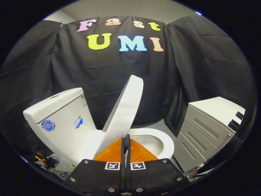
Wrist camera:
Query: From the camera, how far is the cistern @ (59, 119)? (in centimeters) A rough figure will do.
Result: 21 cm
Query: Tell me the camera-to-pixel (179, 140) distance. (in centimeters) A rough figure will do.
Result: 48 cm
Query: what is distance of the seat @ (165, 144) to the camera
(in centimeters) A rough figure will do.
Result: 35 cm
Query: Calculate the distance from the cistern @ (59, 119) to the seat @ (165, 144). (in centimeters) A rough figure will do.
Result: 46 cm
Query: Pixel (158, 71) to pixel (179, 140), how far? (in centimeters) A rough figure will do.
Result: 91 cm
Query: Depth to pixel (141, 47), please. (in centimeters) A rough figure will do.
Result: 96 cm
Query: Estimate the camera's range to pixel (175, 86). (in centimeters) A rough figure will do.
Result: 105 cm
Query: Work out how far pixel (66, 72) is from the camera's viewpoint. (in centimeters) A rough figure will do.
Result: 84 cm
